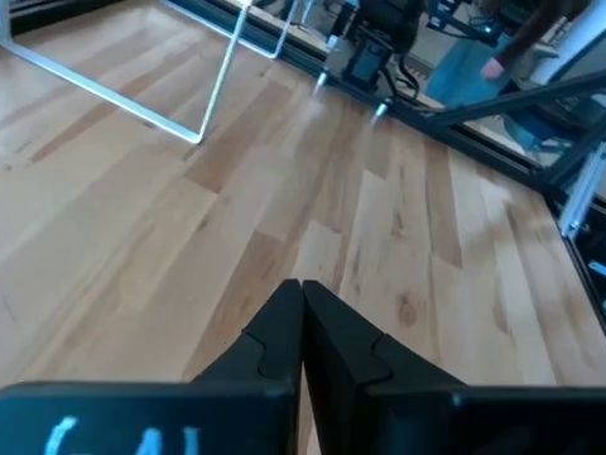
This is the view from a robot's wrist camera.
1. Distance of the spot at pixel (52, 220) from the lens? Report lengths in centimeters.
It's about 27.7 centimeters away.
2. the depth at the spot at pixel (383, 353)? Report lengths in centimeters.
Somewhere near 6.8 centimeters.
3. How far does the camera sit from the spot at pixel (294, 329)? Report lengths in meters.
Roughly 0.075 meters.
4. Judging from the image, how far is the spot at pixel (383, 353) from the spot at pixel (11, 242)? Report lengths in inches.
About 10.9 inches, straight-line.
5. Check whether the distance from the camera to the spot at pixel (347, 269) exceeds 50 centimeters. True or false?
False.
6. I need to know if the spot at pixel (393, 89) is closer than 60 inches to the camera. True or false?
True.
